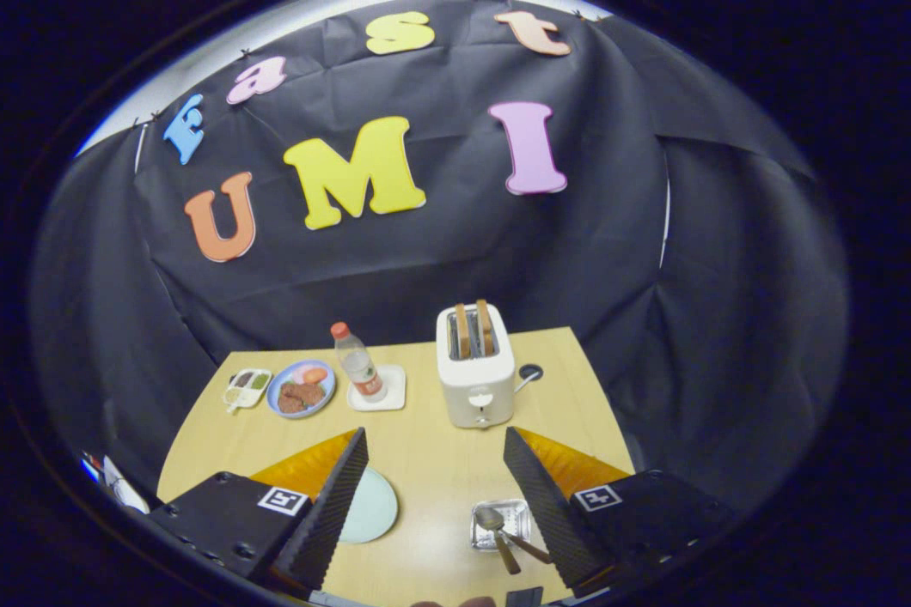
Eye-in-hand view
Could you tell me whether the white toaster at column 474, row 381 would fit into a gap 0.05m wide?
No

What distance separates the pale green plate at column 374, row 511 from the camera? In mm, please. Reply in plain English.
The pale green plate at column 374, row 511 appears at a camera distance of 336mm.

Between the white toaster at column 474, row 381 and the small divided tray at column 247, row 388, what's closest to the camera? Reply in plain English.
The nearer to the camera, of the white toaster at column 474, row 381 and the small divided tray at column 247, row 388, is the white toaster.

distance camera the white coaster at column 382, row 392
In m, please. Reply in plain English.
Along the camera's viewing axis, the white coaster at column 382, row 392 is 0.579m out.

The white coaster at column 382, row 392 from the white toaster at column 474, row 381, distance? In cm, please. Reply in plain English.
The distance from the white coaster at column 382, row 392 to the white toaster at column 474, row 381 is 26.6cm.

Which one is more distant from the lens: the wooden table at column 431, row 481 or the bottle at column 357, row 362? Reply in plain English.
When the wooden table at column 431, row 481 and the bottle at column 357, row 362 are compared by camera distance, the farther is the bottle.

